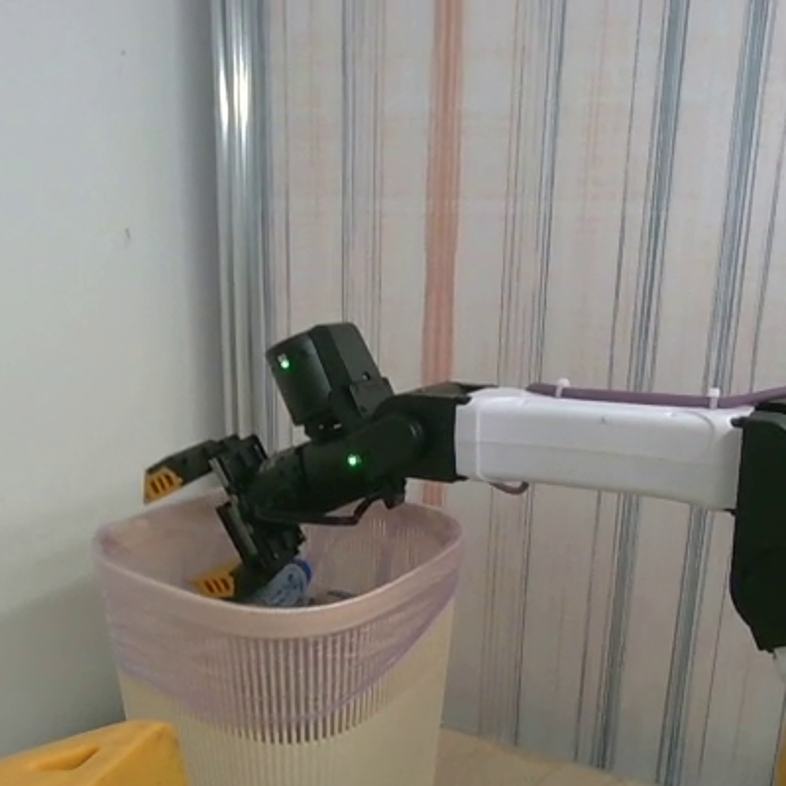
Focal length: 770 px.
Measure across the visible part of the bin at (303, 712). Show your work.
Real size ≈ 23.6 cm
Opposite edges: (125, 713), (439, 728)
Apparent size = √((439 - 125)² + (728 - 713)²) = 314 px
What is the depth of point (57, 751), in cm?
8.3
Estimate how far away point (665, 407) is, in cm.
44.2
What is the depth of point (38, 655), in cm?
80.1
